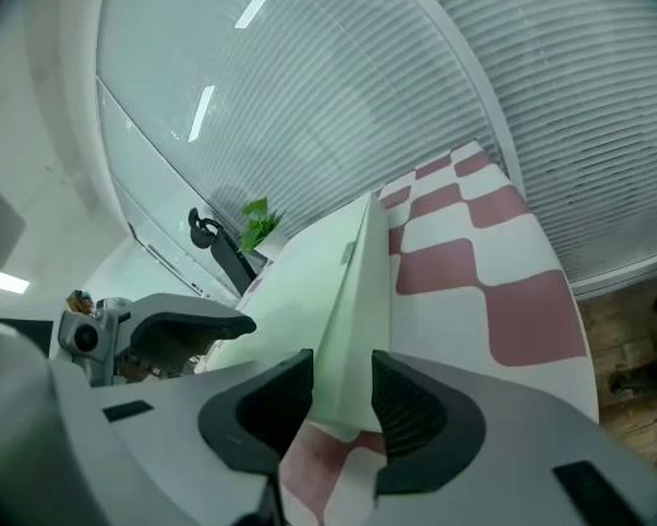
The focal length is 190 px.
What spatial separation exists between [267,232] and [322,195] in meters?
0.221

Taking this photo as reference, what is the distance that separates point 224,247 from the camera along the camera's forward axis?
85.7cm

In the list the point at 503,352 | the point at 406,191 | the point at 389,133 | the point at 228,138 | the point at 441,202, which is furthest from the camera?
the point at 228,138

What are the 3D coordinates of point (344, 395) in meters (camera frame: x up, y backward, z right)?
(-0.088, -0.113, 0.010)

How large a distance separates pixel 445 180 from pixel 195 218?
102.9cm

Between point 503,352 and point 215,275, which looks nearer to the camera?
point 503,352

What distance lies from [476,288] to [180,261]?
2592 millimetres

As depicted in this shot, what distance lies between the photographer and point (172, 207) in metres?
1.086

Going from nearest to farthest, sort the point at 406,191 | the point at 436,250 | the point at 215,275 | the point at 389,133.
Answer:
1. the point at 436,250
2. the point at 406,191
3. the point at 389,133
4. the point at 215,275

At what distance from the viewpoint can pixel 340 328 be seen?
0.448 ft

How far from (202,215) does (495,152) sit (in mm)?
1289

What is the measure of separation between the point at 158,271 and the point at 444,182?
4.030m

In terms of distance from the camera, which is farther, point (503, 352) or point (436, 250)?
point (436, 250)

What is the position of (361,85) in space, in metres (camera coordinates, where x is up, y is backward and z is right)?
(0.410, -0.337, 0.074)

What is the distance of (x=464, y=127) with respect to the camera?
12.44 inches

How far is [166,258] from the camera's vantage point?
220.2 centimetres

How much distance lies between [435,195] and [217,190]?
0.901 meters

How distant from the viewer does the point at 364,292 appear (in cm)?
16.5

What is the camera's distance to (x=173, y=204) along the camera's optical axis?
3.410ft

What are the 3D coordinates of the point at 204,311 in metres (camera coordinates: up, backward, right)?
(-0.039, -0.134, -0.098)

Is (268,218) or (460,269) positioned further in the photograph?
(268,218)

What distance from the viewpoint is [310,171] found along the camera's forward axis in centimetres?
56.8

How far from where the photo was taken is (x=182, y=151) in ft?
2.215
